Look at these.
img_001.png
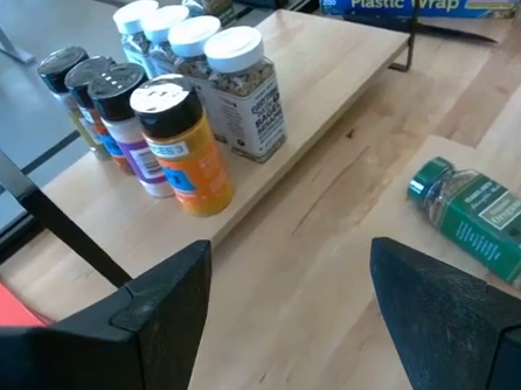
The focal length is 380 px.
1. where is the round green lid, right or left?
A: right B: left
A
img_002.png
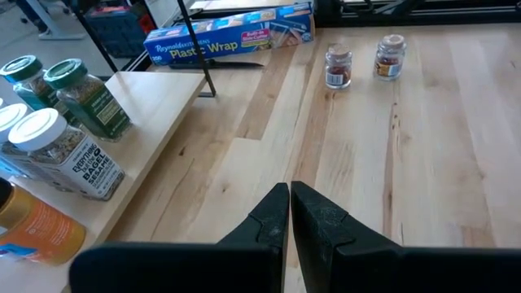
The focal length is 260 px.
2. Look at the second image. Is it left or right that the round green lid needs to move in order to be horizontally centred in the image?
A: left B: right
B
